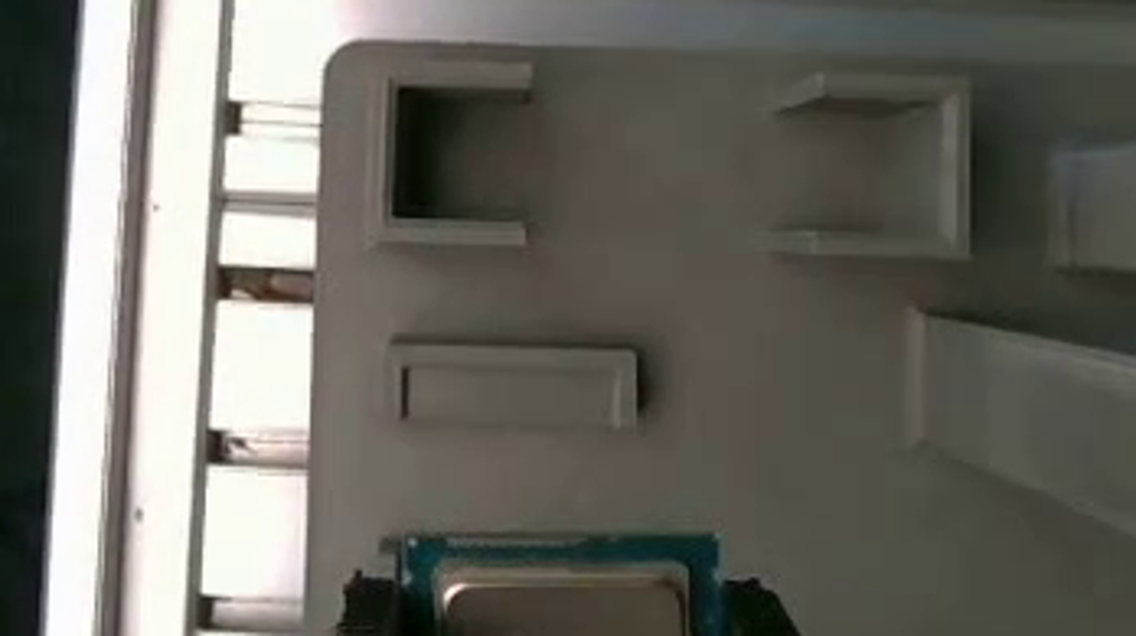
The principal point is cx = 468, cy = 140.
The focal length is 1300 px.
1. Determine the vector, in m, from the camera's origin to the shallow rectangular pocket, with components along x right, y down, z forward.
(0.012, 0.056, 0.298)
